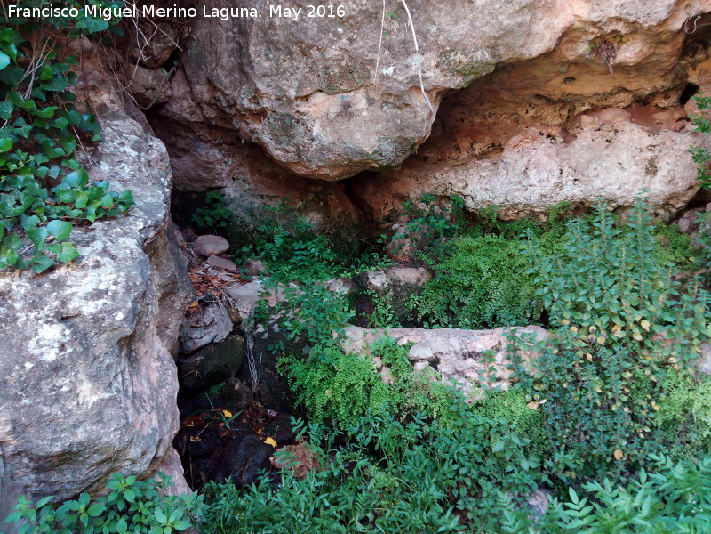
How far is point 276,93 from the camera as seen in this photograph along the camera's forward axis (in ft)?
14.2

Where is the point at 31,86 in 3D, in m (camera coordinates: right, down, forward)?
(-2.03, -1.13, 2.97)

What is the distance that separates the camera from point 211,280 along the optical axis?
469 cm

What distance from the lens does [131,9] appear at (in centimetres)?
411

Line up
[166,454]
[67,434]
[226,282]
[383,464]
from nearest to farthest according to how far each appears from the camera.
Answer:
[67,434] < [166,454] < [383,464] < [226,282]

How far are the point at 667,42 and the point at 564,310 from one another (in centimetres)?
235

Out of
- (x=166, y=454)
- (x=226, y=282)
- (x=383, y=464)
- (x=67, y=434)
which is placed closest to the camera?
(x=67, y=434)

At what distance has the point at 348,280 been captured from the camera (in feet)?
15.8

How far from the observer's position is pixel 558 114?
4926mm

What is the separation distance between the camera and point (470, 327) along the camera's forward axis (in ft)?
14.6

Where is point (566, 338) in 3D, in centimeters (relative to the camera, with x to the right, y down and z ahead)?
(156, 53, 350)

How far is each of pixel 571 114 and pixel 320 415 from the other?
3.89m

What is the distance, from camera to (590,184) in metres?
4.61

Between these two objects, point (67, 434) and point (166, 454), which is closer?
point (67, 434)

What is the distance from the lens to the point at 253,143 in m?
5.50

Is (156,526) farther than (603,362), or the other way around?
(603,362)

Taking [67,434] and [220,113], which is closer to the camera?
[67,434]

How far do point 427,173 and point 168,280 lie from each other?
3.23m

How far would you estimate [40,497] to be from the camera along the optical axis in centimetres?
254

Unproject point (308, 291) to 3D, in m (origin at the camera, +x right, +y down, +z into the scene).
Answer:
(-0.44, 0.23, 4.47)

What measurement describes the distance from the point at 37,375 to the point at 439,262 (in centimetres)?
358

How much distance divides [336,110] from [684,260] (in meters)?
3.16

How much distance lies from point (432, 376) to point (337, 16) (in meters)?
3.07
